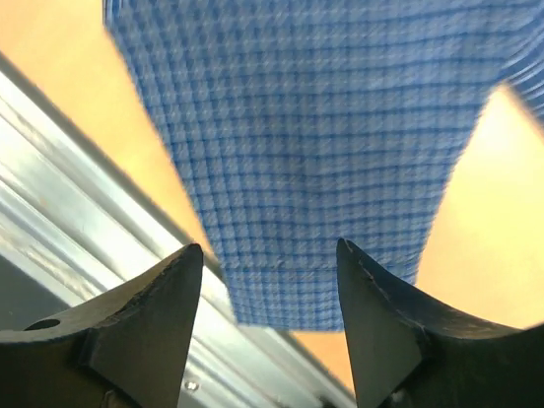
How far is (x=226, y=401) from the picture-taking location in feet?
0.955

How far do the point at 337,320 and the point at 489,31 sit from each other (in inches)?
6.91

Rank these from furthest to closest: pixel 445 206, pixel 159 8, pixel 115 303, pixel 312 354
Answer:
pixel 312 354
pixel 445 206
pixel 159 8
pixel 115 303

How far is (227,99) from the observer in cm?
17.3

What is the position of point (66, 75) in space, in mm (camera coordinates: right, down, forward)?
(-89, -56, 169)

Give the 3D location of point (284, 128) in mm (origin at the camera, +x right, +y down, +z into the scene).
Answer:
(6, -35, 179)

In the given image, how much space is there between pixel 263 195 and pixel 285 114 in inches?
1.72

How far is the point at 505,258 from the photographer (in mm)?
213

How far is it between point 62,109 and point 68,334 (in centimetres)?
14.3

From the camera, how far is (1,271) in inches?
9.04

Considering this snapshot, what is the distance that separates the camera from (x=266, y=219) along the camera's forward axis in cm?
20.6

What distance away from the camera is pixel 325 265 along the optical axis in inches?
8.70

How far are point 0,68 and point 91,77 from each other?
0.038 m

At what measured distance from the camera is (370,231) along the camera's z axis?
20.8 centimetres

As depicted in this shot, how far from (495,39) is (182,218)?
165 millimetres

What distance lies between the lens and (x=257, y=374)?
27.2cm

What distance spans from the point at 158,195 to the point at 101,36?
0.252 feet

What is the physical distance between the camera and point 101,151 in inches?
7.38

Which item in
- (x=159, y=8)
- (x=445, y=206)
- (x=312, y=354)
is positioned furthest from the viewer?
(x=312, y=354)

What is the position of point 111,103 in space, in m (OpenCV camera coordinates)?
(-0.072, -0.045, 0.175)

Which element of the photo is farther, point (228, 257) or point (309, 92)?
point (228, 257)

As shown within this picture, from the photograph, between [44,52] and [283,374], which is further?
[283,374]

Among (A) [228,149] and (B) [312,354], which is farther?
(B) [312,354]
